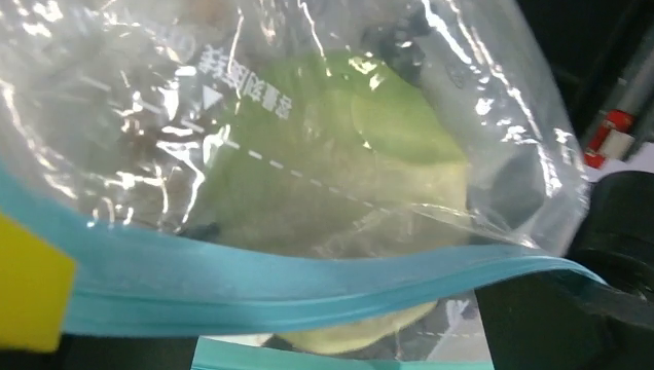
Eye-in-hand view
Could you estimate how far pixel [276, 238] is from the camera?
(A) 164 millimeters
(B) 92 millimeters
(A) 164 millimeters
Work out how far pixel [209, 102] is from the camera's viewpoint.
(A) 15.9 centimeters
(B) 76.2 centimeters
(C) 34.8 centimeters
(A) 15.9 centimeters
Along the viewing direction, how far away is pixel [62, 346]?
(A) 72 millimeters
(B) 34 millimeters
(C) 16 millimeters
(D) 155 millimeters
(A) 72 millimeters
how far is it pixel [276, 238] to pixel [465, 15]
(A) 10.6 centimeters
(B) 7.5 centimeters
(A) 10.6 centimeters
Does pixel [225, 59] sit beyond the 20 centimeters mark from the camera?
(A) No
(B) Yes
(A) No
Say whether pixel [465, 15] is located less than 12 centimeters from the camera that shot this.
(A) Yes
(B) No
(B) No
